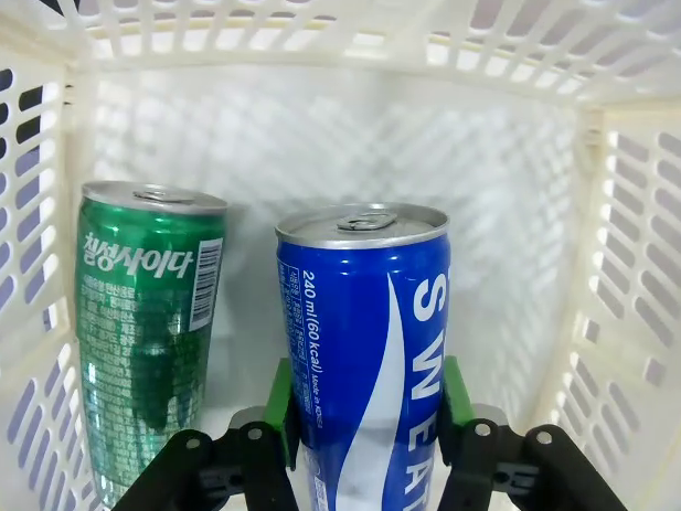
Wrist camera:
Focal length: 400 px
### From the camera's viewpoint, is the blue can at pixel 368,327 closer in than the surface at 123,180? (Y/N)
Y

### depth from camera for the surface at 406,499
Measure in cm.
11.7

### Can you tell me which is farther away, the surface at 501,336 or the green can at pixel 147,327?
surface at 501,336

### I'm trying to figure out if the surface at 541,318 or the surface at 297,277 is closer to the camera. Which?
surface at 297,277

